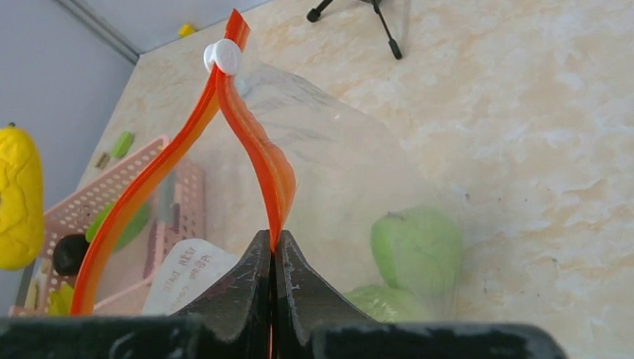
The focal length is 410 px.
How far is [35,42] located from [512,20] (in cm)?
84.0

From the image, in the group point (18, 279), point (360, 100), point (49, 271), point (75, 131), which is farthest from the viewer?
point (75, 131)

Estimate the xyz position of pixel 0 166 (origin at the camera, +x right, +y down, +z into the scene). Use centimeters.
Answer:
(-25.5, -1.1, 30.8)

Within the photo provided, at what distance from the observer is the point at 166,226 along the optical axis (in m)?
0.441

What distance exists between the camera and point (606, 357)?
26.9 cm

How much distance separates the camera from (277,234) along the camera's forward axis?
13.4 cm

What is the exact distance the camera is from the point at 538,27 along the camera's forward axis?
41.2 cm

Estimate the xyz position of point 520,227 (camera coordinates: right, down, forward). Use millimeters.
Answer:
(159, 38, 332)

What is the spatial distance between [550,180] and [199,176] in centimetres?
41.3

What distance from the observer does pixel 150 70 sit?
0.845 metres

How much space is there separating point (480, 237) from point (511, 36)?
21.6cm

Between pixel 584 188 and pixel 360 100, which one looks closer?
pixel 584 188

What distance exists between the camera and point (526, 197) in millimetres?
341

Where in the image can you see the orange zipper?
(260, 149)

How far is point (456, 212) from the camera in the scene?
364 mm

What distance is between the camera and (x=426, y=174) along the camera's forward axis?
396 mm

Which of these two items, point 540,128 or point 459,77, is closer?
point 540,128

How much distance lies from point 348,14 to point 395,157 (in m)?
0.263
